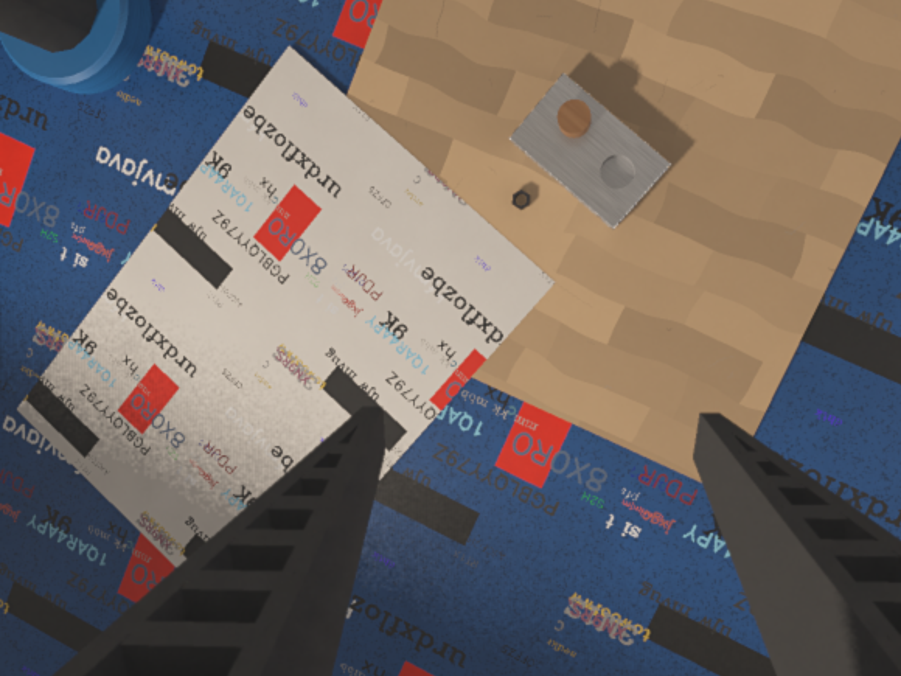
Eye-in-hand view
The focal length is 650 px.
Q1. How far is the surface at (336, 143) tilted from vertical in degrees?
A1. 90

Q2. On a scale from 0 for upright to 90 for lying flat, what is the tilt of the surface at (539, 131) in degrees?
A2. 90

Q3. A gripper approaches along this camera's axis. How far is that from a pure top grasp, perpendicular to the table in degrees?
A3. 14

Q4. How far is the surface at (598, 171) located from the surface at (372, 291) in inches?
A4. 6

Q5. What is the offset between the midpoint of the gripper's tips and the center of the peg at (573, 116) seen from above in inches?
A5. 5

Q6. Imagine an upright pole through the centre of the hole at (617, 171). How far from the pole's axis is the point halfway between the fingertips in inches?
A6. 4

